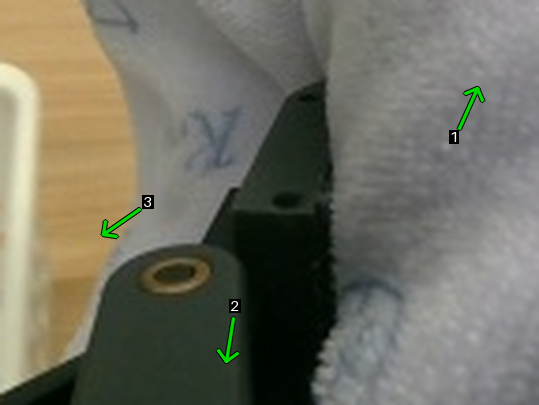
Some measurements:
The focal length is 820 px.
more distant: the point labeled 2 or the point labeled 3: point labeled 3
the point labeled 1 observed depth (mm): 66
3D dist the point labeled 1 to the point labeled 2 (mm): 29
